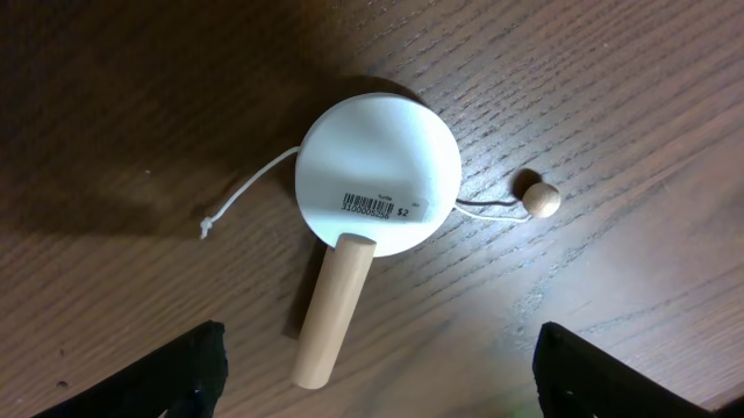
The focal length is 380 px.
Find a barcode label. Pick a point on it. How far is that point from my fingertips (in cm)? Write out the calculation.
Where the fingertips would meet: pixel (371, 343), depth ≈ 9.5 cm
Barcode label: pixel (357, 203), depth ≈ 11.0 cm
Forward = object depth - fingertip depth = 11.0 - 9.5 = 1.5 cm
Right of the fingertips ≈ -0.4 cm
Down from the fingertips ≈ -3.6 cm
Straight-line distance = √(forward² + right² + down²) = √(1.5² + (-0.4)² + (-3.6)²) = 3.9 cm
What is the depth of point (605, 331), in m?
0.175
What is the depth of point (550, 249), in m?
0.146
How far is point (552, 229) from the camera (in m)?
0.141
